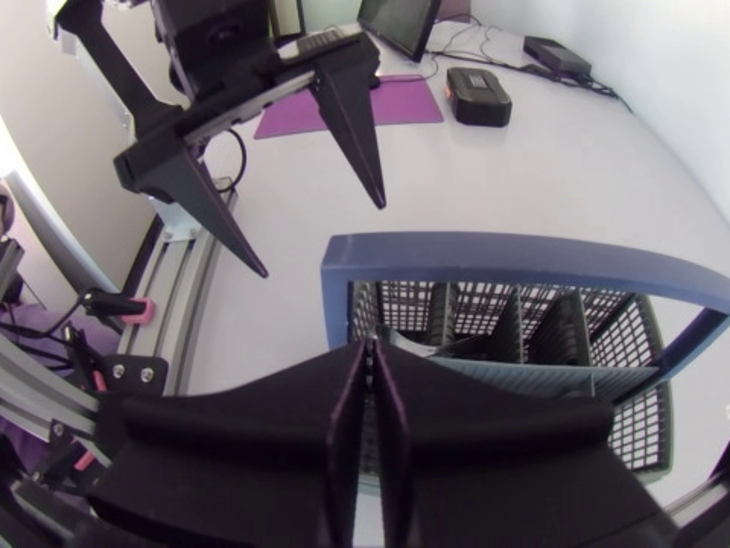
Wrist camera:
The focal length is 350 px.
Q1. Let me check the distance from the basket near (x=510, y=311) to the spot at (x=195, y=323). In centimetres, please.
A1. 30.8 centimetres.

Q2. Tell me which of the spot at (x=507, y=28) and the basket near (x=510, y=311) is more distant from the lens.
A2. The spot at (x=507, y=28).

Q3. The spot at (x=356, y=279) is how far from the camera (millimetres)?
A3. 125 millimetres.

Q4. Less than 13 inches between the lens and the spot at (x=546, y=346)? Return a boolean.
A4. True

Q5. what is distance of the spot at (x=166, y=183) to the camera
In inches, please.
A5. 5.6 inches.

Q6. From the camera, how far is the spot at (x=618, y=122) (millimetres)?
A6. 577 millimetres.

